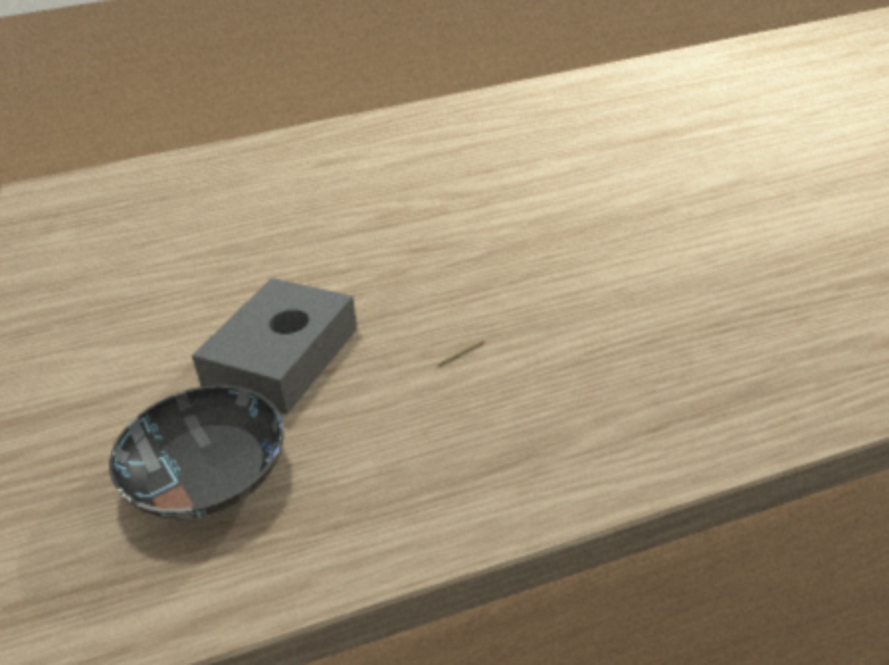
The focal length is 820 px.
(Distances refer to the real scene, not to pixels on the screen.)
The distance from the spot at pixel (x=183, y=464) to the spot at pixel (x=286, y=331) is 12.8 cm.
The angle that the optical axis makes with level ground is 38°.
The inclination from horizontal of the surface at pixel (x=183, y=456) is 0°.
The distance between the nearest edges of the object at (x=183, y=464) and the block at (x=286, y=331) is 1.1 cm.
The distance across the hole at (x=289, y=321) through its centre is 2.8 cm.
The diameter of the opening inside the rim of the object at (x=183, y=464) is 9.7 cm.
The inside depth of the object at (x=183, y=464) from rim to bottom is 2.0 cm.
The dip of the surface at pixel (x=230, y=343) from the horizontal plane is 0°.
